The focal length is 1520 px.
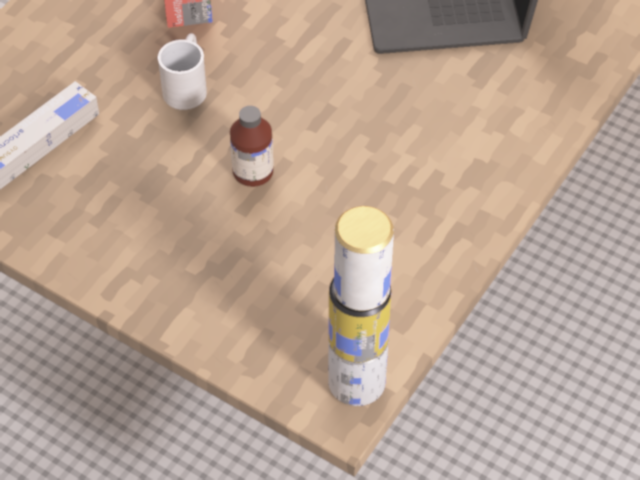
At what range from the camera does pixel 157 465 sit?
257.8 cm

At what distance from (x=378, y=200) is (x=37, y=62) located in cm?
57.4

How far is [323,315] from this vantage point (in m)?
2.036

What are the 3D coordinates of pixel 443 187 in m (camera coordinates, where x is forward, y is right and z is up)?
(2.163, 0.175, 0.075)

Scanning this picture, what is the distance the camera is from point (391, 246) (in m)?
1.705

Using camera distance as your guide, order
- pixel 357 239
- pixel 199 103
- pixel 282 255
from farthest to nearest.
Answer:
pixel 199 103 → pixel 282 255 → pixel 357 239

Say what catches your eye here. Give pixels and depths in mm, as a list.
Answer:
- bottle [251,148]: 2095 mm
- mug [182,73]: 2186 mm

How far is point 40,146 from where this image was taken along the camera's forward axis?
7.139ft

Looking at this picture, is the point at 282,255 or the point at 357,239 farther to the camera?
the point at 282,255

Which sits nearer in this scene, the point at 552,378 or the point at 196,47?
the point at 196,47

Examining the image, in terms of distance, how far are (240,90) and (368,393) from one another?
0.569 m

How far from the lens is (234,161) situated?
2.137 m

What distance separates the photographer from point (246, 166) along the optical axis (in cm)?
212.8

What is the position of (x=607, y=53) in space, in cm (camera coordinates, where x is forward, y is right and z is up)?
(231.6, 43.7, 28.4)

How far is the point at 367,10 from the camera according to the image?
2.354m

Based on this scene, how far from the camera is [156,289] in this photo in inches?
81.11

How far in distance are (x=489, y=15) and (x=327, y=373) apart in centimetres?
68.1

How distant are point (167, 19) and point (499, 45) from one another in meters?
0.509
